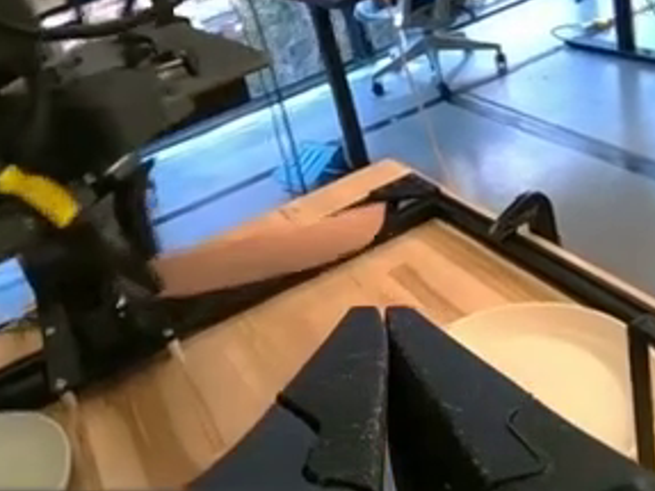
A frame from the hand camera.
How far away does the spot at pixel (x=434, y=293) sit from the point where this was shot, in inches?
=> 27.2in
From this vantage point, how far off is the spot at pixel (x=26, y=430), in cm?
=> 64.1cm
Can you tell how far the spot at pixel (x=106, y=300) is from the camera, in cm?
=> 69.7cm
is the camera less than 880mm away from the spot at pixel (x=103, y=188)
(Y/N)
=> Y
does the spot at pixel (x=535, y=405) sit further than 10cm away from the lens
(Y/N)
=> N
